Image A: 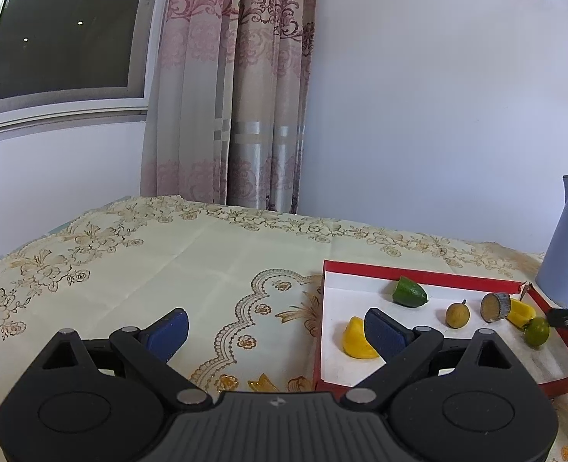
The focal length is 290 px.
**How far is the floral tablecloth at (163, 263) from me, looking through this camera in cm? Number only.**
36

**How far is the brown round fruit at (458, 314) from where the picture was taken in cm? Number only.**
27

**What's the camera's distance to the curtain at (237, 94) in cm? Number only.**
79

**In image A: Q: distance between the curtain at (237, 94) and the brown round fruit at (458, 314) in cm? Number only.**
80

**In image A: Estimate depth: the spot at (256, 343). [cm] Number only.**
25

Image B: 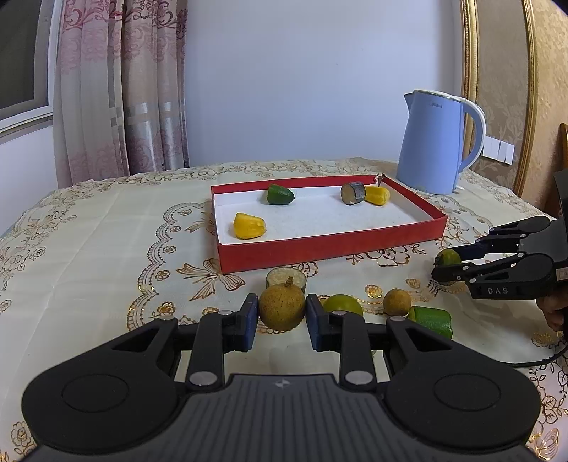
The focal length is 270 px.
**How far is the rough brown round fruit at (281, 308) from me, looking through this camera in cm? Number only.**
13

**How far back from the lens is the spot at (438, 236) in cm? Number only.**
34

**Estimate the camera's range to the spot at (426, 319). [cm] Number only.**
18

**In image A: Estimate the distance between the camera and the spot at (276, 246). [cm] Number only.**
44

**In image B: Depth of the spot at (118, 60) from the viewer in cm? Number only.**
61

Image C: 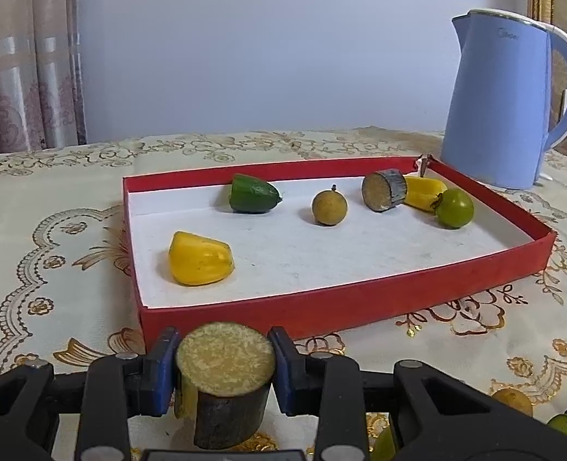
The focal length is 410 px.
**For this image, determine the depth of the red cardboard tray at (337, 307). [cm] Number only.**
21

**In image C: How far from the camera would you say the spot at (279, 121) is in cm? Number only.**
116

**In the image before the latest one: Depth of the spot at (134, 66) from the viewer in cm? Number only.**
66

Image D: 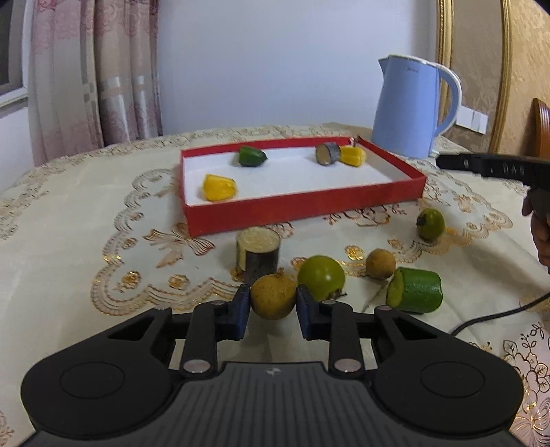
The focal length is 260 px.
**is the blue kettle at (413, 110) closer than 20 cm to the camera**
Nope

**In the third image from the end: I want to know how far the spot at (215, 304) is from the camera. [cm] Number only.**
24

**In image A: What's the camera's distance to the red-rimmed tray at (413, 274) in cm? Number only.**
33

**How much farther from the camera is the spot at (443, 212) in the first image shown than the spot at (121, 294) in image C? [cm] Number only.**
78

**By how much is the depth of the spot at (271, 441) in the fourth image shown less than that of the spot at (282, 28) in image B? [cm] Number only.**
90

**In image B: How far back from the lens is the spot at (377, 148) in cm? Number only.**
113

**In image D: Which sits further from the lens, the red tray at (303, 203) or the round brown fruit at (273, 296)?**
red tray

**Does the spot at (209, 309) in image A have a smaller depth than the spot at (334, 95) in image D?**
Yep

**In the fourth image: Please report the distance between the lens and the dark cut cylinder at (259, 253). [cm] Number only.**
18

